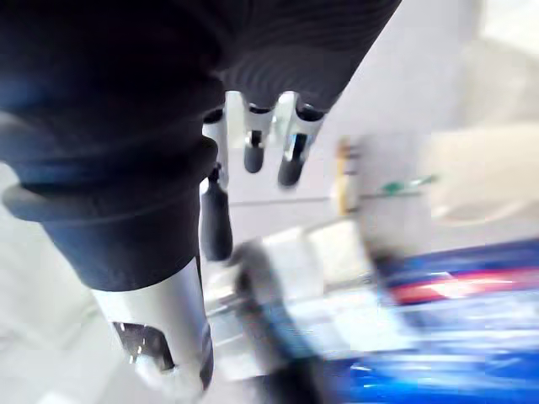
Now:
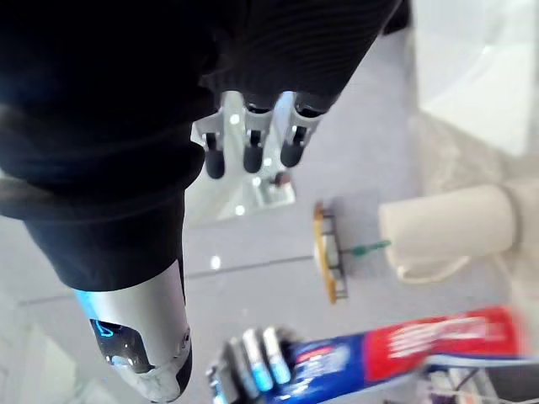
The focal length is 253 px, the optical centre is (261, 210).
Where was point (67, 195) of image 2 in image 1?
on the gripper
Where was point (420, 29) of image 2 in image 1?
out of view
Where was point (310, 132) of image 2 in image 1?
on the gripper
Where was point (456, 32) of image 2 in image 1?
out of view
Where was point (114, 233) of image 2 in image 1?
on the gripper
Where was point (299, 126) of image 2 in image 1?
on the gripper
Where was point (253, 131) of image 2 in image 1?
on the gripper
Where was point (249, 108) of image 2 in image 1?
on the gripper
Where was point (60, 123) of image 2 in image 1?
on the gripper
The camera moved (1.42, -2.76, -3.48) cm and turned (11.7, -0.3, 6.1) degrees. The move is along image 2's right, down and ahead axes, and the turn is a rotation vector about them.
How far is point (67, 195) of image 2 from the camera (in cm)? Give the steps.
Same point in image 1: it moves with the camera, so can't triangulate
Estimated depth ≈ 5.0 cm
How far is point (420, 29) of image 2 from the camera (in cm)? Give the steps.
Same point in image 1: out of view, so can't triangulate
Estimated depth ≈ 39.7 cm
